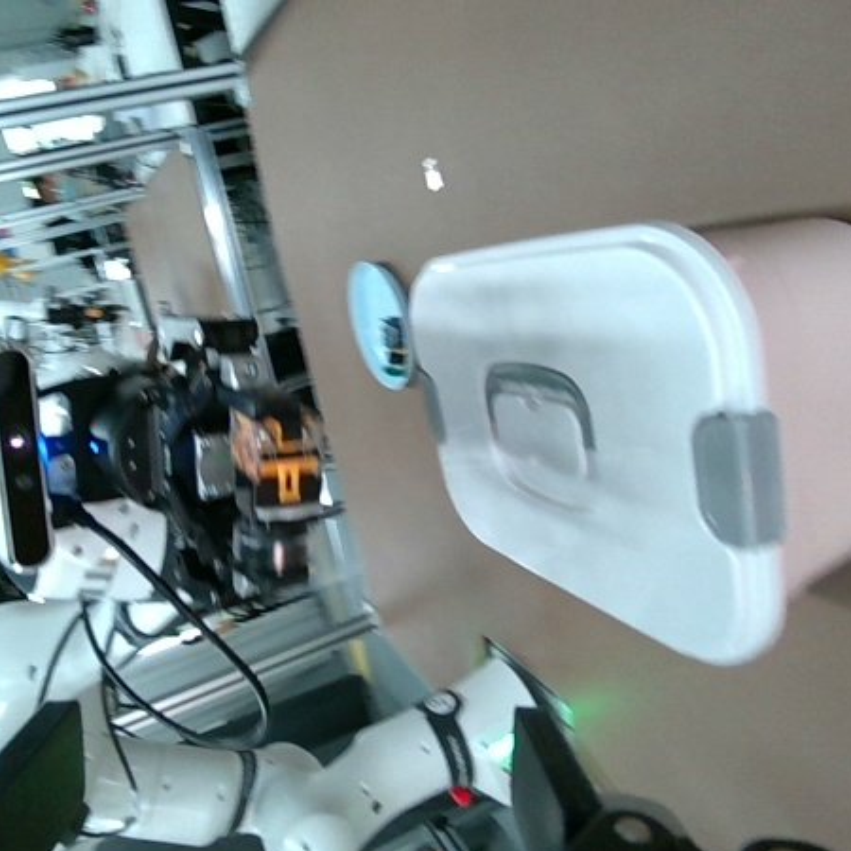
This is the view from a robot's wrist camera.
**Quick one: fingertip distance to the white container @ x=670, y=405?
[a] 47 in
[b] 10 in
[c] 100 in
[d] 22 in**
[b]

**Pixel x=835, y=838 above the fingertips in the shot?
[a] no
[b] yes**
[a]

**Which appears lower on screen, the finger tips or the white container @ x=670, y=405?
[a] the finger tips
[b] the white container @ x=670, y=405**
[a]

